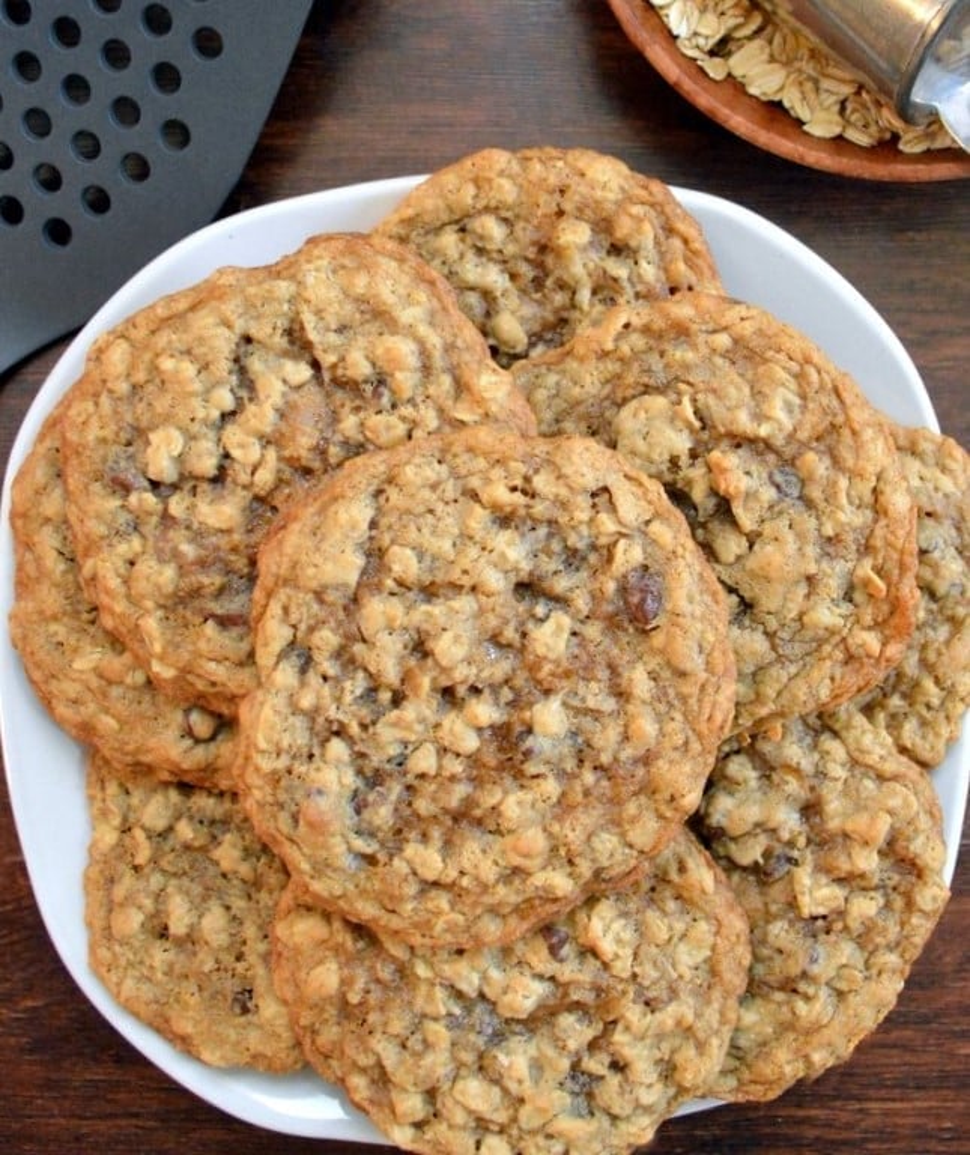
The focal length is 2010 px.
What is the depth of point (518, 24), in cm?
47.0
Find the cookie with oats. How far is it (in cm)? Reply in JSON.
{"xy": [480, 685], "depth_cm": 37.8}
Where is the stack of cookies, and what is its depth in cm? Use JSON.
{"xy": [500, 668], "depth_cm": 37.8}
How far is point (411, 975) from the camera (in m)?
0.397
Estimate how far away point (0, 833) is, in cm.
46.4
